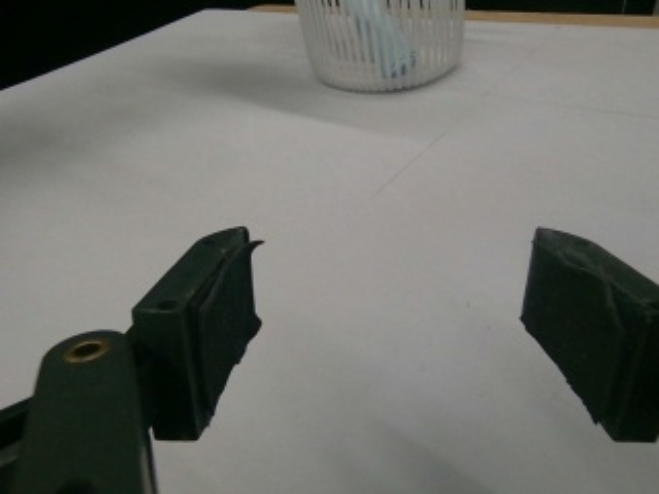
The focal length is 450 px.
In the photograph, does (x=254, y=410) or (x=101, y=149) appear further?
(x=101, y=149)

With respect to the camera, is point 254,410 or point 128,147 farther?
point 128,147

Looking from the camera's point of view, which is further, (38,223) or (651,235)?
(38,223)

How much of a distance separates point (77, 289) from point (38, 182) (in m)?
0.14

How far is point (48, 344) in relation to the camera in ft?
0.65

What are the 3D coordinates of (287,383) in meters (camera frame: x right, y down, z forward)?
(-0.015, 0.048, 0.160)

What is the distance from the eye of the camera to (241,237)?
9.4 cm

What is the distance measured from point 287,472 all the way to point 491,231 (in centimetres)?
12.9

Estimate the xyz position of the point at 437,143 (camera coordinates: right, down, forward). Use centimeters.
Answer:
(6.5, -6.2, 26.4)

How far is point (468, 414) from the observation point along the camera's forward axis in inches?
5.44

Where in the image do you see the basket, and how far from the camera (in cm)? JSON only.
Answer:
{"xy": [382, 42], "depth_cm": 29.9}

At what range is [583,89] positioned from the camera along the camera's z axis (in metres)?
0.28

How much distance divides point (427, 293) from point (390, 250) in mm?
31

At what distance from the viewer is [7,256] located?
25.5 centimetres

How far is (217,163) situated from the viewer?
294 millimetres

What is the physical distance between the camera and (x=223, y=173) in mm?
281

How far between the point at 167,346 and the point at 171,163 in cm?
26.0

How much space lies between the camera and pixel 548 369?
144 mm
